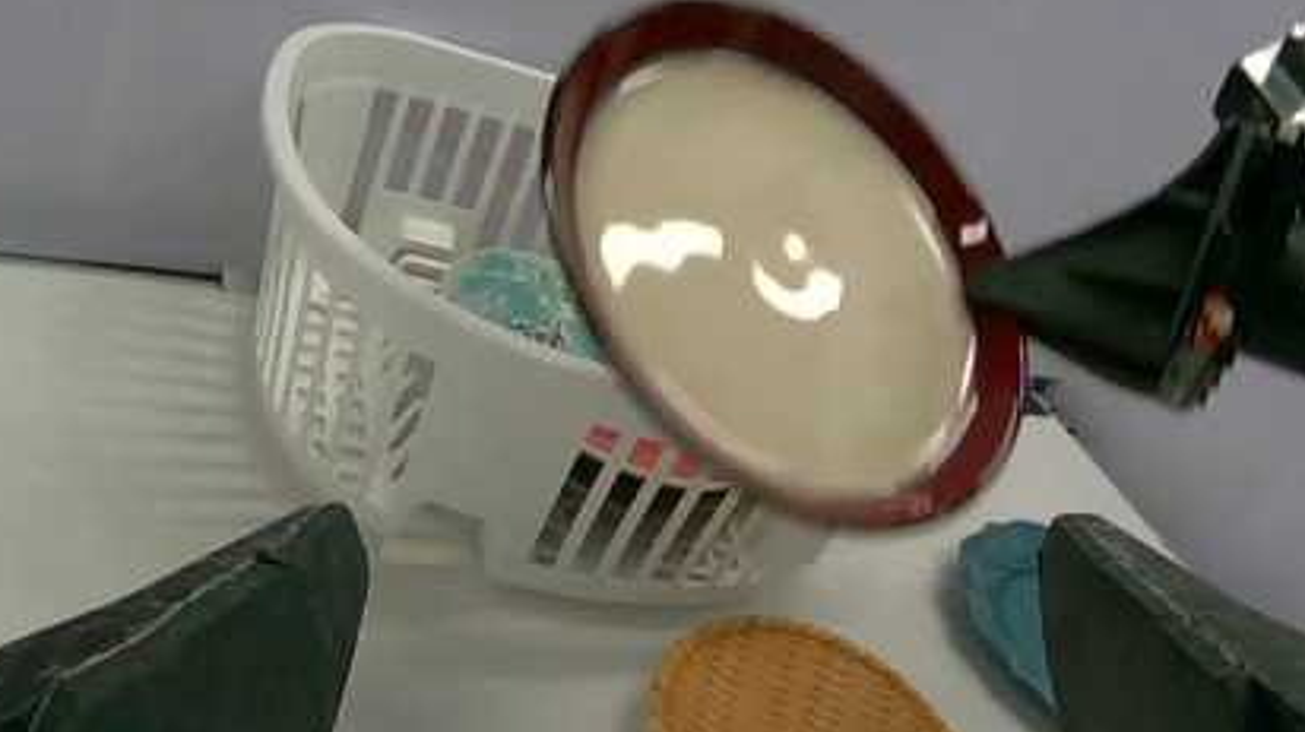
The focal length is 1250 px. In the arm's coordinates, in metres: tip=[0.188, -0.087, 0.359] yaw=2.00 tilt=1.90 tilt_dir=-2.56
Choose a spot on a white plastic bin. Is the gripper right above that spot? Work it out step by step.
White plastic bin: at (457, 432)
Spot straight below the gripper: below the picture
Offset right in the picture ≈ -0.030 m
Offset up in the picture ≈ 0.357 m
Picture right, in the arm's axes = (cos(yaw), sin(yaw)) = (cos(2.00), sin(2.00)) = (-0.416, 0.909)
Picture up, in the arm's axes = (-sin(yaw), cos(yaw)) = (-0.909, -0.416)
Move = offset right × picture right + offset up × picture up = -0.030 × (-0.416, 0.909) + 0.357 × (-0.909, -0.416) = (-0.312, -0.176) m
Target = tip + move = (0.188, -0.087) + (-0.312, -0.176) = (-0.124, -0.263) m
Distance to move = √((-0.312)² + (-0.176)²) = 0.358 m
Lined up (within 0.02 m)? 0.358 ≥ 0.02, so no
